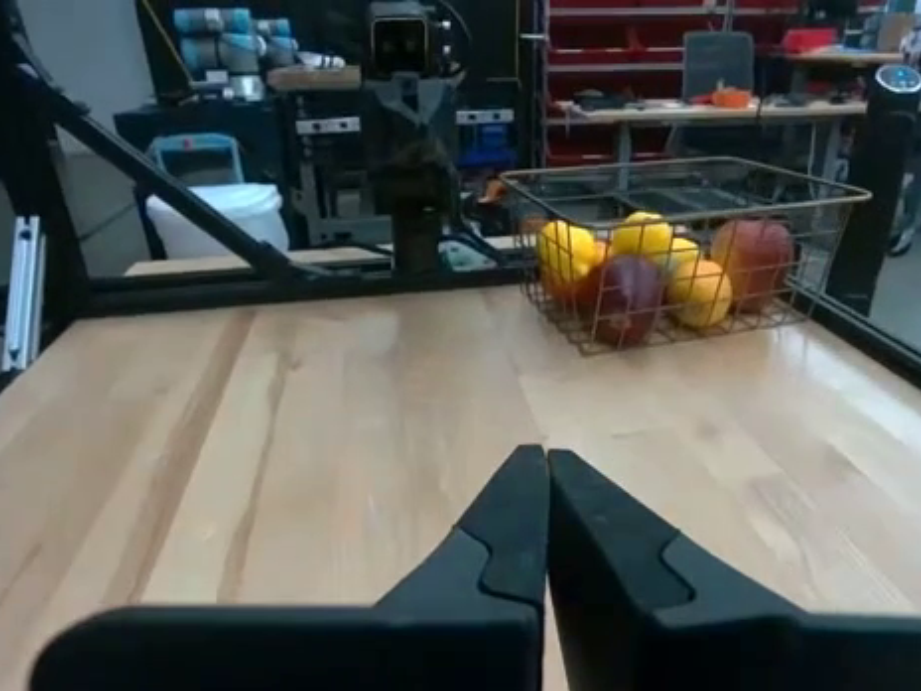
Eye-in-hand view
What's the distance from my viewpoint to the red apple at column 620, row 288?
Roughly 57.1 cm.
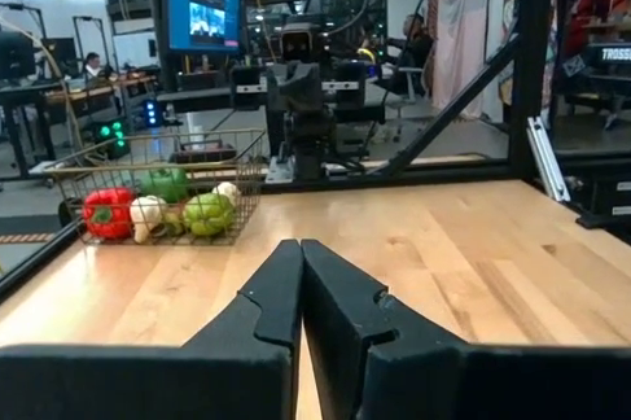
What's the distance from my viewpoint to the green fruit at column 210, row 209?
Roughly 59.3 cm.
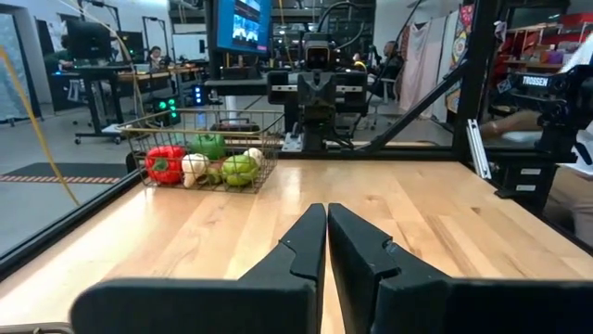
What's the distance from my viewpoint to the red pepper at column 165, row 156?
Roughly 59.1 cm.
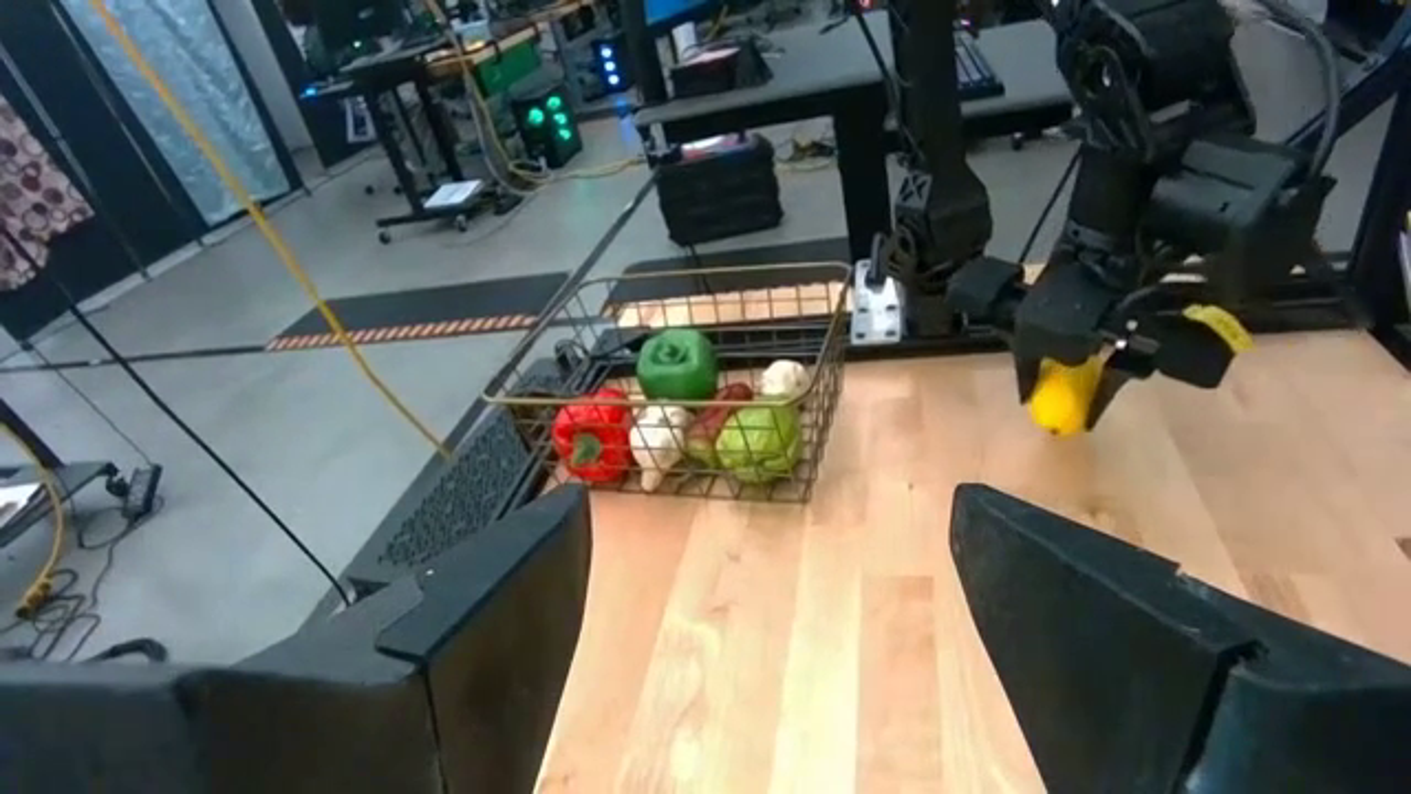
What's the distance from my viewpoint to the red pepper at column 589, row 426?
Roughly 63.4 cm.
